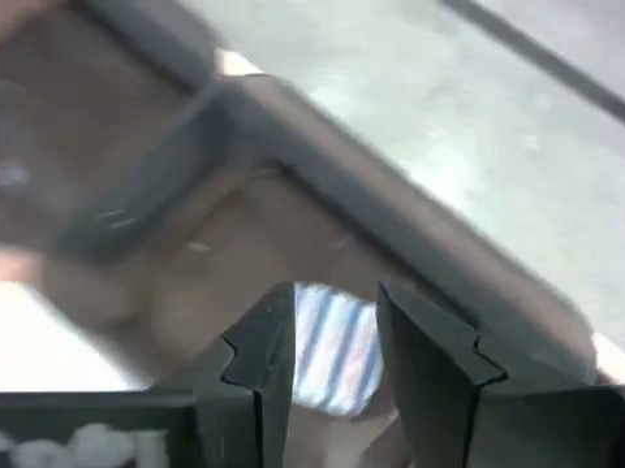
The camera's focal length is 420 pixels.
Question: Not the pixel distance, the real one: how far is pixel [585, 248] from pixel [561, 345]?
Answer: 43.2 in

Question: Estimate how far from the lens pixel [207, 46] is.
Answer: 9.2 in

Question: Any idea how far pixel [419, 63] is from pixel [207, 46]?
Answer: 47.1 in

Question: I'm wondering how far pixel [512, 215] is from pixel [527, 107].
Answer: 14.1 in

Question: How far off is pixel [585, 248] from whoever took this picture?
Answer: 44.8 in

